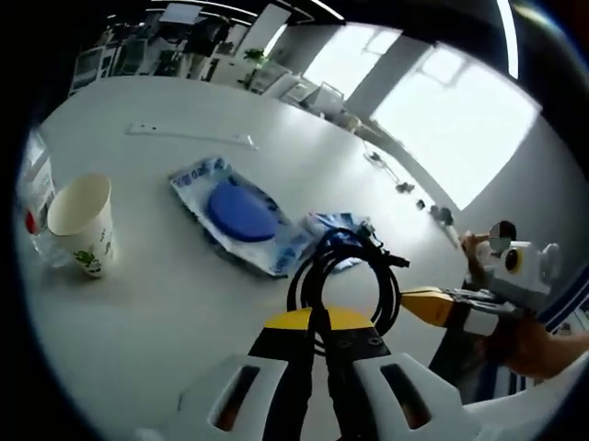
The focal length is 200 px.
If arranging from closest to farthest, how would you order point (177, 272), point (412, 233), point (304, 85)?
point (177, 272) < point (412, 233) < point (304, 85)

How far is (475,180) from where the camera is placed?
149.2 centimetres

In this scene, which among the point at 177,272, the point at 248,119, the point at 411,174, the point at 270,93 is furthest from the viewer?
the point at 411,174

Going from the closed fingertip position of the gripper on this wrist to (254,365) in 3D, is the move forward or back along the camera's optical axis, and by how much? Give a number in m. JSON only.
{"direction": "back", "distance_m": 0.069}

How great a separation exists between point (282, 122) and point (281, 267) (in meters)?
0.60

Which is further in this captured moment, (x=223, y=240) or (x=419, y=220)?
(x=419, y=220)

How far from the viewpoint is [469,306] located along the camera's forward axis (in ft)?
0.38

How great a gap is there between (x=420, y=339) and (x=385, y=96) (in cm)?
280.8

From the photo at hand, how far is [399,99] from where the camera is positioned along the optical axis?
198.6 cm

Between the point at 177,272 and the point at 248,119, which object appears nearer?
the point at 177,272

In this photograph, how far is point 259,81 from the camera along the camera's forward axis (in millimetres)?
2214

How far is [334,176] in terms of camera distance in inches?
20.67

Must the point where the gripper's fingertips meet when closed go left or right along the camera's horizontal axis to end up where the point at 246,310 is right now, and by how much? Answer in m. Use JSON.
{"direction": "left", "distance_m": 0.067}

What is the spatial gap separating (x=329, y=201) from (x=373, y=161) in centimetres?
69.1

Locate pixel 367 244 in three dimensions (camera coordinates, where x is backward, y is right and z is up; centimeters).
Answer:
(-18.4, 5.3, -1.8)

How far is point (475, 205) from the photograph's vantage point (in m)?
1.49

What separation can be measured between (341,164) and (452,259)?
2.152ft

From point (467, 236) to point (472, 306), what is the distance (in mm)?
1432

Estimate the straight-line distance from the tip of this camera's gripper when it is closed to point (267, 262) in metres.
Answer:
0.10

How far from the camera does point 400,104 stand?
1992mm

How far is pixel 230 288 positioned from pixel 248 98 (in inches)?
30.93

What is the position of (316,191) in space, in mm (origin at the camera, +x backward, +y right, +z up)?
(-416, 6, 76)

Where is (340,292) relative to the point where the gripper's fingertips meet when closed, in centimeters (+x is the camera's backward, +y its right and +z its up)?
(-14.2, 4.0, -4.4)

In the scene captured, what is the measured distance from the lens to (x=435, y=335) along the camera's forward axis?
31.3cm

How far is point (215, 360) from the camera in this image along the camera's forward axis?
0.13 metres

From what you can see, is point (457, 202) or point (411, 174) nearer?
point (457, 202)

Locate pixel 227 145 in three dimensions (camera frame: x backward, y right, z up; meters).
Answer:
(-0.356, -0.180, 0.170)
